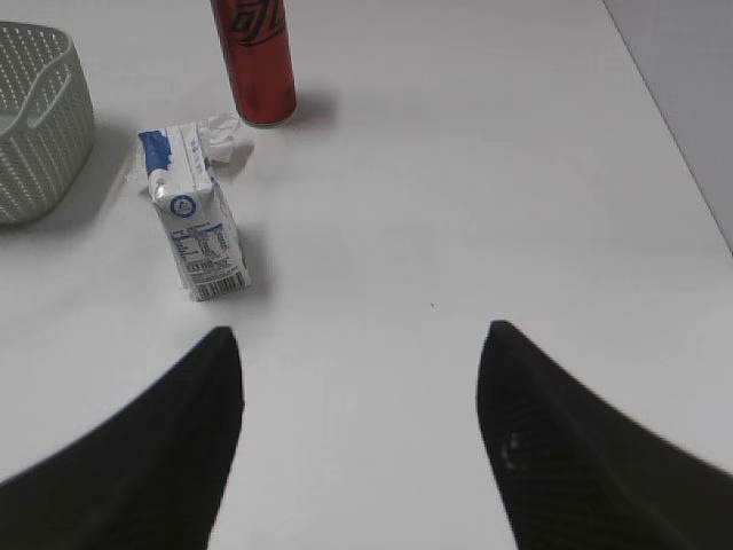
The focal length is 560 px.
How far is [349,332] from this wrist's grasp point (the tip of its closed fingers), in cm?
24.4

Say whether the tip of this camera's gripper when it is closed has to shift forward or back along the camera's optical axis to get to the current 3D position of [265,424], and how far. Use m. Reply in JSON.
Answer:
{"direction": "forward", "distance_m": 0.208}

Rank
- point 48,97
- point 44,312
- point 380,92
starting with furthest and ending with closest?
point 380,92, point 48,97, point 44,312

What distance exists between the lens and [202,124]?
1.465 ft

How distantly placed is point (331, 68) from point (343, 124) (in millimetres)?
80

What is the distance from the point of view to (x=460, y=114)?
19.30 inches

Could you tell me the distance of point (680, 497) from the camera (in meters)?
0.062

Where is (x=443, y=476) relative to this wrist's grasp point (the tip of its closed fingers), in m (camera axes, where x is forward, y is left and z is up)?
(0.189, -0.042, -0.096)

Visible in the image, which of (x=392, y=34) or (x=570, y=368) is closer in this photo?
(x=570, y=368)

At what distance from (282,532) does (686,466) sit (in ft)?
0.878

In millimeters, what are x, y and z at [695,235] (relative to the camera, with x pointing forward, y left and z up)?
(405, -234, 13)

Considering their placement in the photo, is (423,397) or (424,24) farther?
(424,24)

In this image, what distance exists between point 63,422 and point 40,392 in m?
0.027

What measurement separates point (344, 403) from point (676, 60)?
384 millimetres

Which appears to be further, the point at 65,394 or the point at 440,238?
the point at 440,238

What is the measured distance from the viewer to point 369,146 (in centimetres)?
46.8

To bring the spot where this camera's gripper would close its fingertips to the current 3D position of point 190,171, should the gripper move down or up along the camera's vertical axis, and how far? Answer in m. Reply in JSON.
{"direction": "up", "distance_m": 0.073}

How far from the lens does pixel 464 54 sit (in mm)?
541

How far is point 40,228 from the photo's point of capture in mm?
422

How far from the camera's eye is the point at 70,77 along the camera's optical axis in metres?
0.413

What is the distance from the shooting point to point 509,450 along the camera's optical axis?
10.3 cm

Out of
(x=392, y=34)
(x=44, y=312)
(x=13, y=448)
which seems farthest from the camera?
(x=392, y=34)

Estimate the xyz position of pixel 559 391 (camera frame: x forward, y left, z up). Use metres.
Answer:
(0.090, -0.030, -0.022)

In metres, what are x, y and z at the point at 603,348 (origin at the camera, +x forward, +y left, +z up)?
(0.353, -0.146, -0.059)

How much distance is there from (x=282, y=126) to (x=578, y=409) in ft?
1.428

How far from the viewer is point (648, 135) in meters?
0.467

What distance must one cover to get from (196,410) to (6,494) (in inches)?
1.17
